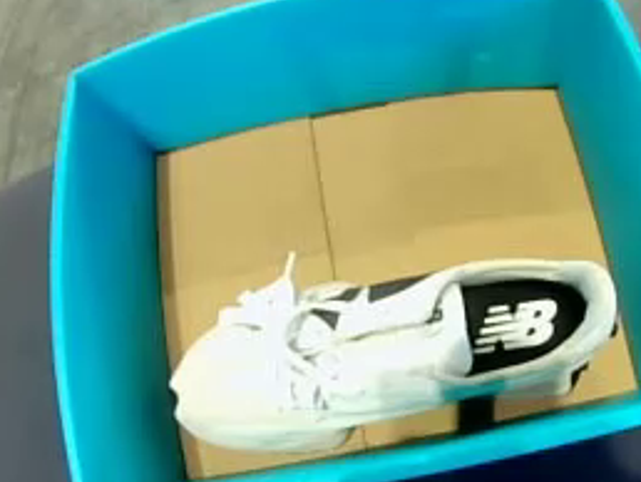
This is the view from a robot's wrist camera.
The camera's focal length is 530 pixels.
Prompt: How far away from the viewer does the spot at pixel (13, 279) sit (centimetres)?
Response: About 47 centimetres.

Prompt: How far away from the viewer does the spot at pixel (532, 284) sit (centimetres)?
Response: About 31 centimetres.

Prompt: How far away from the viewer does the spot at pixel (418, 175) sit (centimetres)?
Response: About 41 centimetres.

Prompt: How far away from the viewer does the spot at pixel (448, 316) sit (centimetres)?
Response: About 27 centimetres.

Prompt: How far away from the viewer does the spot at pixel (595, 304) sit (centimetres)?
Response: About 24 centimetres.

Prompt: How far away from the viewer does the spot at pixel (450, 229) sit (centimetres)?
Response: About 39 centimetres.

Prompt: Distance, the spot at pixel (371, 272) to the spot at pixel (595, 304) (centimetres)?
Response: About 18 centimetres.

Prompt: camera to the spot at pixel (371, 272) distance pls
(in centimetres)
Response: About 39 centimetres.

